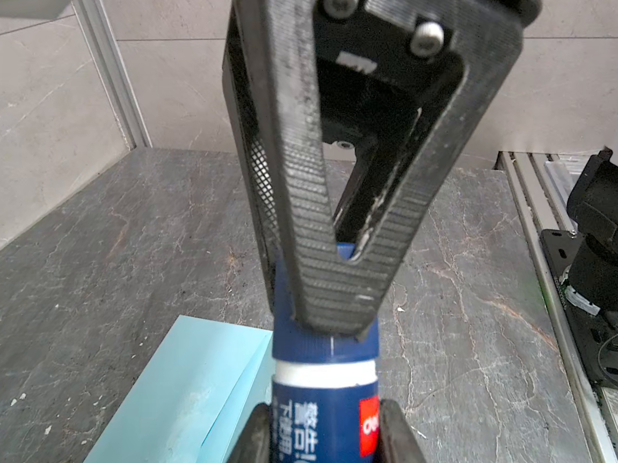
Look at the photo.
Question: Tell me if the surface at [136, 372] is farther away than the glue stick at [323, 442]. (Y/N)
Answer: Y

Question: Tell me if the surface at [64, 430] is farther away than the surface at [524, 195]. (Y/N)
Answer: N

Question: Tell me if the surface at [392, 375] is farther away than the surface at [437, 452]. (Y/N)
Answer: Y

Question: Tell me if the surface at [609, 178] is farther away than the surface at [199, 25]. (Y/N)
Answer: N

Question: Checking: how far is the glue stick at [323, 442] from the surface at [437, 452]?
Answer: around 25.9 cm

